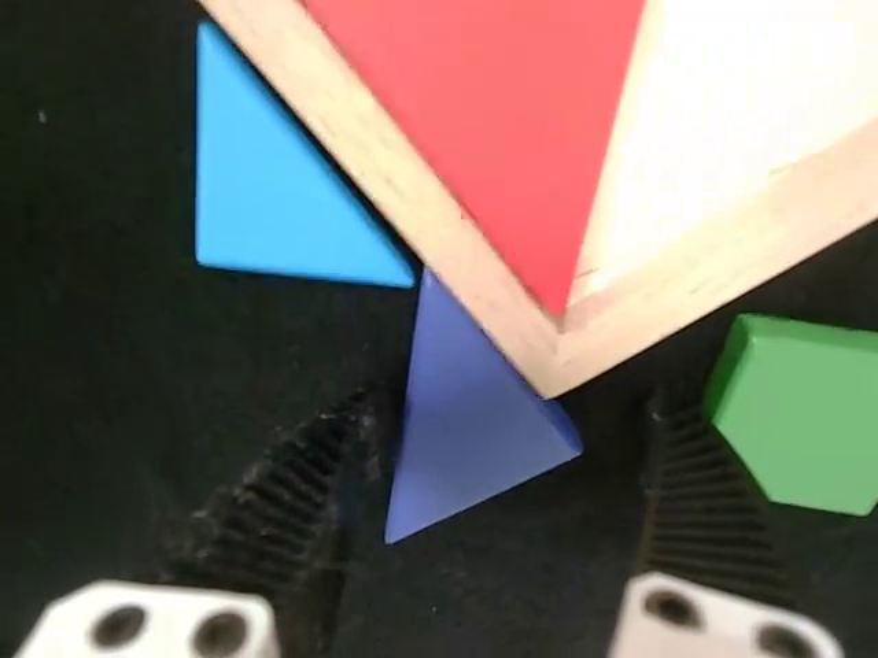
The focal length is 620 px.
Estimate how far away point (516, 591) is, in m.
0.153
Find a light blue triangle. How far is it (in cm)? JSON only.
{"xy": [272, 192], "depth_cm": 9.8}
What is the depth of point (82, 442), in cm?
13.6
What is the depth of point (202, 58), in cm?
9.0
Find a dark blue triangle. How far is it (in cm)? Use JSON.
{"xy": [465, 436], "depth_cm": 12.1}
